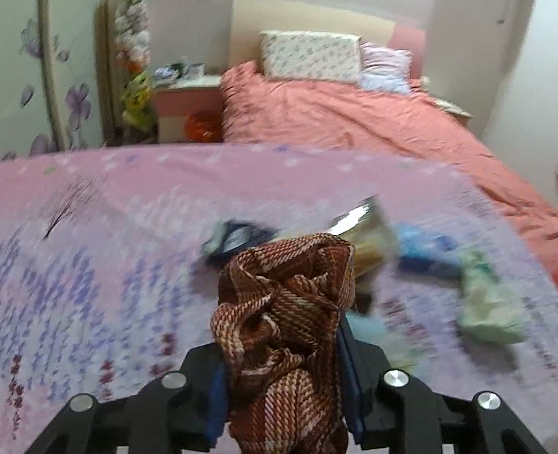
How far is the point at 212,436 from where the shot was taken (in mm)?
63

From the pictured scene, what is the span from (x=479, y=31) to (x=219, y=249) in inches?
124.68

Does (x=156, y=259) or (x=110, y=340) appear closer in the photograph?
(x=110, y=340)

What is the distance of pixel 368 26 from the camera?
1.935 metres

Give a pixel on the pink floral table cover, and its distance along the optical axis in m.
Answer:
[31, 300], 0.219 m

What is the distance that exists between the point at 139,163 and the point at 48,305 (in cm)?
25.4

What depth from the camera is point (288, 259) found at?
11.6 centimetres

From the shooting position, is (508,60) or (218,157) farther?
(508,60)

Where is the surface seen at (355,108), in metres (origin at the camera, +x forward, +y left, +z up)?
(1.630, -0.419, 0.664)

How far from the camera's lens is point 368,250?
0.278 metres

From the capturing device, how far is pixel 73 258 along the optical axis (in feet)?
0.870

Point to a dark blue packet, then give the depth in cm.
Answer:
(232, 239), 28.2 cm

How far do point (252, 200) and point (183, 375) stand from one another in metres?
0.300

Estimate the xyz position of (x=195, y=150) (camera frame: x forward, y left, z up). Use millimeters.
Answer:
(455, 125, 116)

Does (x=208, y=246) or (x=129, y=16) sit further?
(x=129, y=16)

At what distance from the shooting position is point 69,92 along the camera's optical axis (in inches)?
51.98

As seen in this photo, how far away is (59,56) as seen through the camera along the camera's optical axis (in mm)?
1123

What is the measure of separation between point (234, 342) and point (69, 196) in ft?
1.209

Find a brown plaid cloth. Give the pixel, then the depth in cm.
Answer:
(288, 347), 10.0 cm

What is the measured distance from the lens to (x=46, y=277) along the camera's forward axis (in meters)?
0.241
